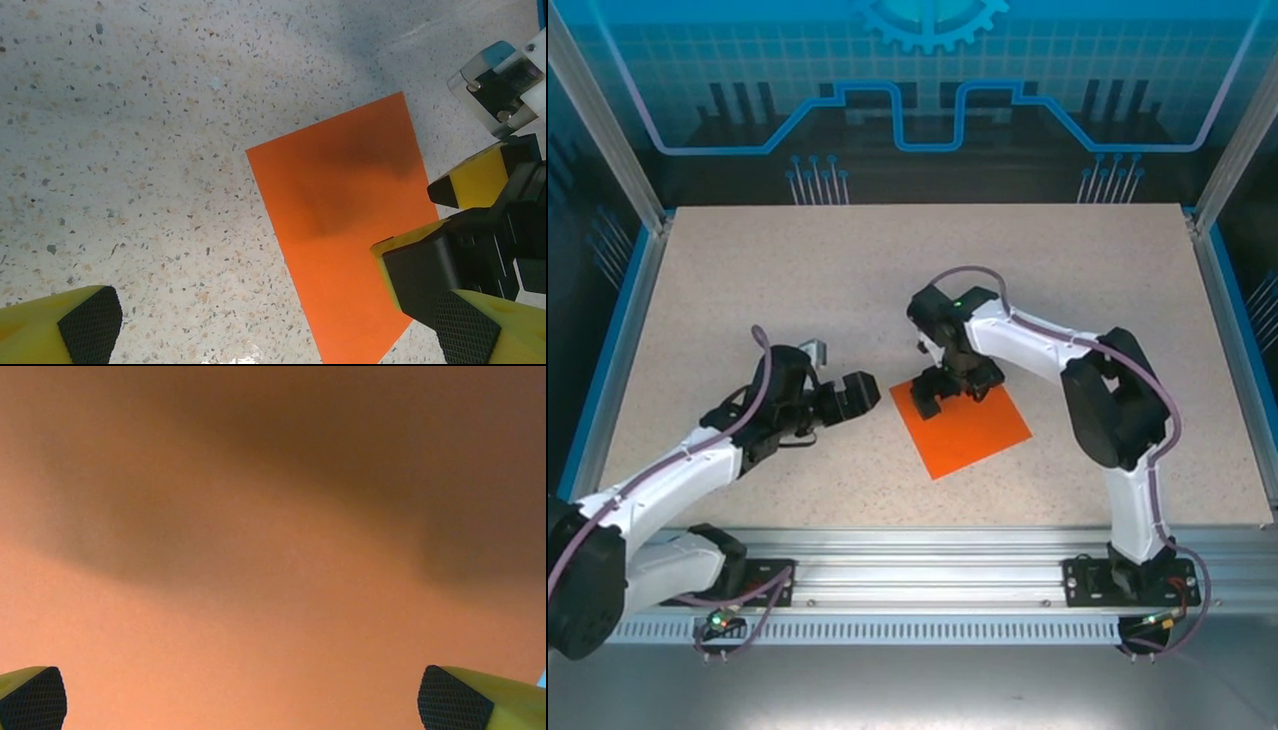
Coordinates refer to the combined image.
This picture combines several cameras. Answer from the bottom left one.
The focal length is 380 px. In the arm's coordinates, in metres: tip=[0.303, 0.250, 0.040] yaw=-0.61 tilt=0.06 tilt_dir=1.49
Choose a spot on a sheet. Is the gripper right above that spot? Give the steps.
Sheet: at (235, 550)
Where the gripper would land: (243, 613)
Error right in the image: about -0.002 m
Error up in the image: about 0.022 m
Image right, in the arm's axes = (cos(yaw), sin(yaw)) = (cos(-0.61), sin(-0.61)) = (0.820, -0.573)
Image up, in the arm's axes = (-sin(yaw), cos(yaw)) = (0.573, 0.820)
Move = error right * image right + error up * image up = -0.002 * (0.820, -0.573) + 0.022 * (0.573, 0.820) = (0.011, 0.019) m
Goal = tip + move = (0.303, 0.250) + (0.011, 0.019) = (0.314, 0.269) m
Length of the move = sqrt(0.011^2 + 0.019^2) = 0.022 m
Lined up (within 0.02 m)? 0.022 >= 0.02, so no
